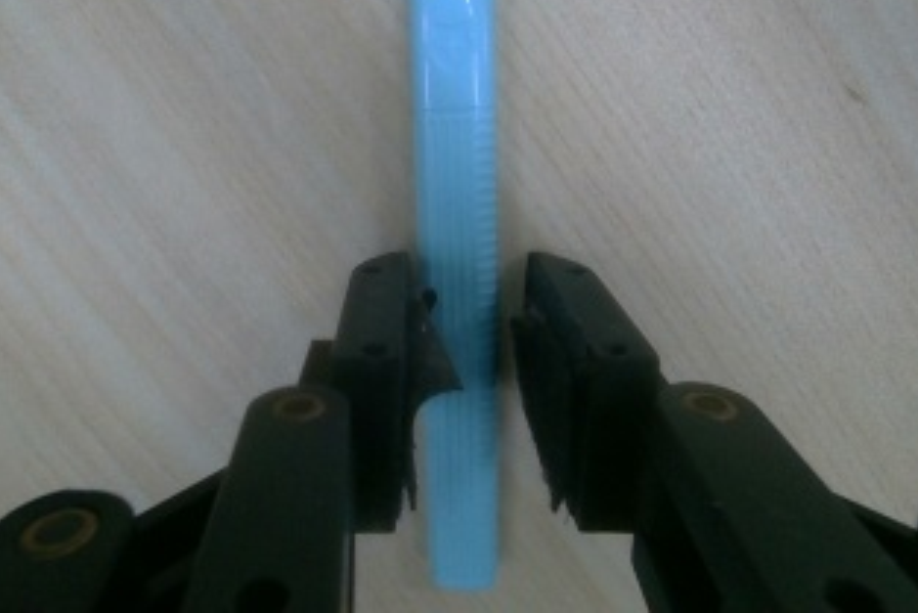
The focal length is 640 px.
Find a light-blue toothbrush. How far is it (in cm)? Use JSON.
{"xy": [459, 203], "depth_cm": 9.7}
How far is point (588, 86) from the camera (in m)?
0.10
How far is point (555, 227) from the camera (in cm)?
10.1
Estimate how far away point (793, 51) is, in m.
0.09
